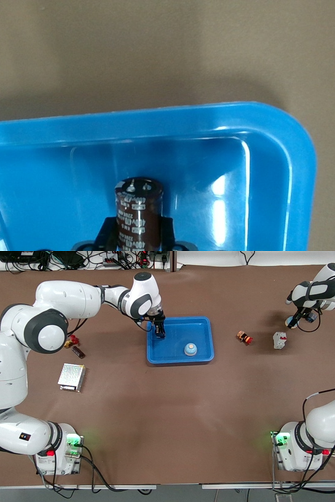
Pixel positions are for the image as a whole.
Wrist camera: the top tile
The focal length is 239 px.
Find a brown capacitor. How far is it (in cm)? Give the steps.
Pixel: (138, 218)
Edge pixels: (116, 218), (160, 218)
Apparent span = 160 - 116 = 44 px
Real span: about 2.6 cm
Distance from the camera = focal length * real span / apparent span = 239 * 2.6 / 44 = 14.1 cm
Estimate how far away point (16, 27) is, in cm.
14.5
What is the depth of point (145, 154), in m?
0.16
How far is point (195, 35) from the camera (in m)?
0.13
